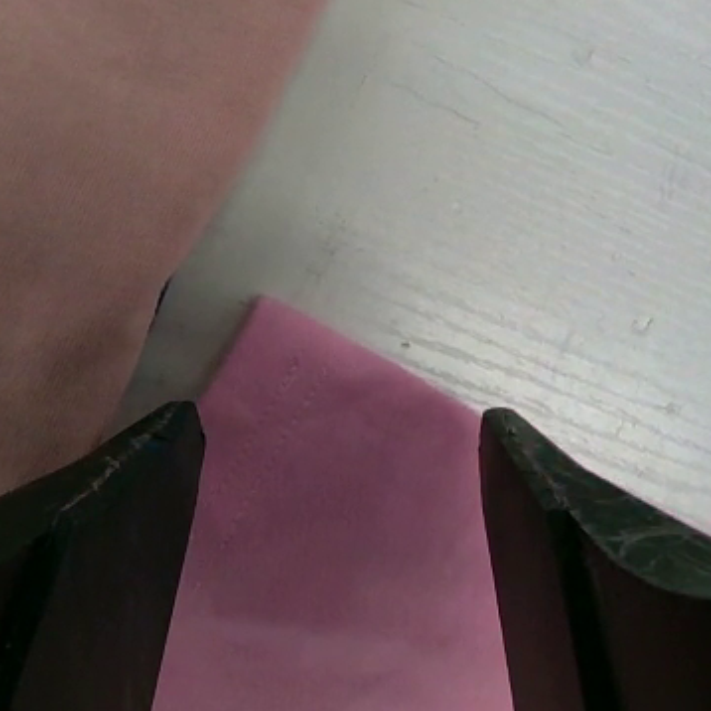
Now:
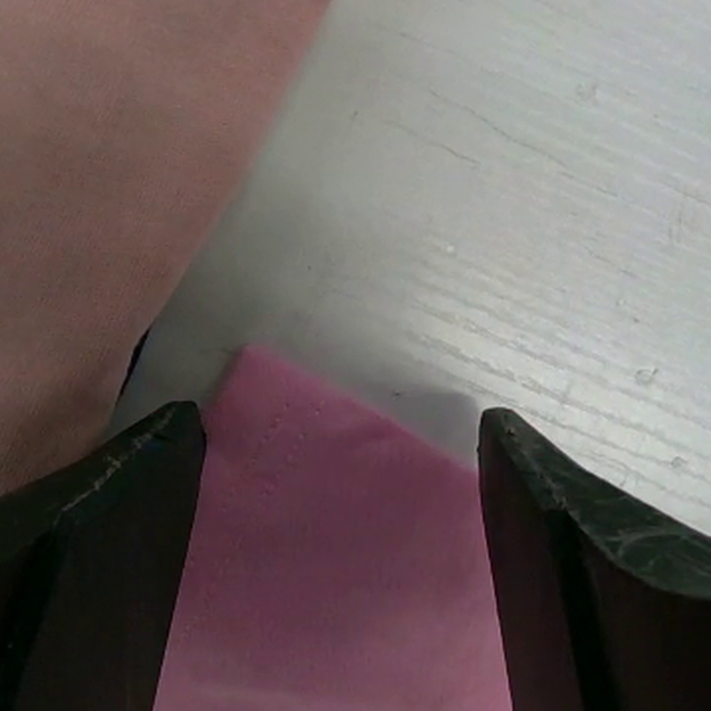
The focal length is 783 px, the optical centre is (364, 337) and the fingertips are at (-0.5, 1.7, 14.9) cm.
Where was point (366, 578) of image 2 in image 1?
[377, 519]
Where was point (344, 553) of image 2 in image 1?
[356, 495]
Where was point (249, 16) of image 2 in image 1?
out of view
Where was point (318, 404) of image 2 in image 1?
[331, 353]
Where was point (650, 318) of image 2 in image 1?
[644, 271]
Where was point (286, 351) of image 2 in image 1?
[301, 301]
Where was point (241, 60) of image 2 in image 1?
[261, 19]
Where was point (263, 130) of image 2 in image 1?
[280, 85]
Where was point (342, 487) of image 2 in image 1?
[354, 432]
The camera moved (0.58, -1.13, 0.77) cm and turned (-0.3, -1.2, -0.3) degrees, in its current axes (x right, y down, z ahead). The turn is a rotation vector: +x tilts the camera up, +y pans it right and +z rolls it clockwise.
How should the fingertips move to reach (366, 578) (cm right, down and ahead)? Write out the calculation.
Match in image 1: (377, 519)
Lens distortion: small
With the camera's turn undone = (377, 519) rotated by (0.3, 1.2, 0.3) degrees = (392, 515)
Shift in y = 515 - 578 = -63 px
Pixels from centre = 515 - 337 = 178 px
Depth = (focal length × move down - pixels from centre × move ahead) / shift = (783 × (-1.13) - 178 × 0.77) / (-63) = (-884.79 - 137.06) / (-63) = -1021.85 / (-63) = 16.2 cm
Right of the camera = (x - centre x) × depth / focal length = (366 - 364) × 16.2 / 783 = 0.0 cm
Down from the camera = (y - centre y) × depth / focal length = (578 - 337) × 16.2 / 783 = 5.0 cm
From the fingertips = (right, down, depth) - fingertips = (0.0, 5.0, 16.2) - (-0.5, 1.7, 14.9) = (0.5, 3.3, 1.3) cm
Between the fingers? no
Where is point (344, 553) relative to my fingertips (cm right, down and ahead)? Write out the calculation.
Match in image 1: (356, 495)
Lens distortion: small
With the camera's turn undone = (356, 495) rotated by (0.3, 1.2, 0.3) degrees = (372, 491)
Shift in y = 491 - 553 = -62 px
Pixels from centre = 491 - 337 = 154 px
Depth = (focal length × move down - pixels from centre × move ahead) / shift = (783 × (-1.13) - 154 × 0.77) / (-62) = (-884.79 - 118.58) / (-62) = -1003.37 / (-62) = 16.2 cm
Right of the camera = (x - centre x) × depth / focal length = (344 - 364) × 16.2 / 783 = -0.4 cm
Down from the camera = (y - centre y) × depth / focal length = (553 - 337) × 16.2 / 783 = 4.5 cm
From the fingertips = (right, down, depth) - fingertips = (-0.4, 4.5, 16.2) - (-0.5, 1.7, 14.9) = (0.1, 2.8, 1.3) cm
Between the fingers? no
